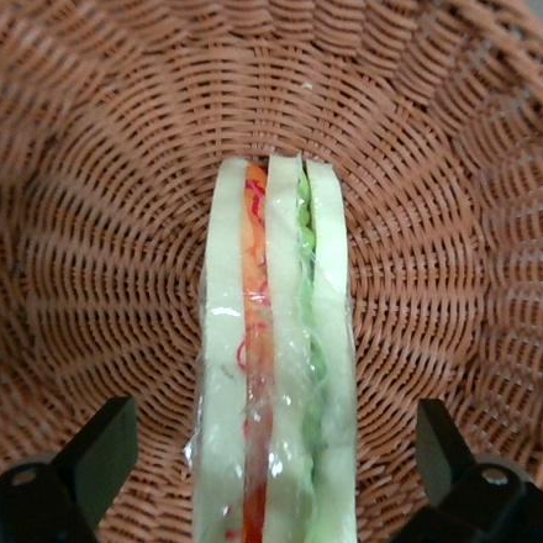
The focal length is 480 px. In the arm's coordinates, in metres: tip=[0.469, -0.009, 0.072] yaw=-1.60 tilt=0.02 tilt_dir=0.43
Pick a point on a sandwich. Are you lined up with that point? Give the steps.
Sandwich: at (274, 358)
Spot straight below the gripper: (280, 406)
Error right in the picture ≈ 0.000 m
Error up in the picture ≈ 0.022 m
Picture right, in the arm's axes = (cos(yaw), sin(yaw)) = (cos(-1.60), sin(-1.60)) = (-0.029, -1.000)
Picture up, in the arm's axes = (-sin(yaw), cos(yaw)) = (1.000, -0.029)
Move = error right · picture right + error up · picture up = 0.000 · (-0.029, -1.000) + 0.022 · (1.000, -0.029) = (0.022, -0.001) m
Target = tip + move = (0.469, -0.009) + (0.022, -0.001) = (0.491, -0.010) m
Length of the move = √(0.022² + (-0.001)²) = 0.022 m
Lined up (within 0.02 m)? 0.022 ≥ 0.02, so no
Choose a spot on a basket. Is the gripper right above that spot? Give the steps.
Basket: at (497, 196)
Spot straight below the gripper: (280, 406)
Error right in the picture ≈ 0.090 m
Error up in the picture ≈ 0.069 m
Picture right, in the arm's axes = (cos(yaw), sin(yaw)) = (cos(-1.60), sin(-1.60)) = (-0.029, -1.000)
Picture up, in the arm's axes = (-sin(yaw), cos(yaw)) = (1.000, -0.029)
Move = error right · picture right + error up · picture up = 0.090 · (-0.029, -1.000) + 0.069 · (1.000, -0.029) = (0.066, -0.092) m
Target = tip + move = (0.469, -0.009) + (0.066, -0.092) = (0.535, -0.101) m
Length of the move = √(0.066² + (-0.092)²) = 0.113 m
Lined up (within 0.02 m)? 0.113 ≥ 0.02, so no
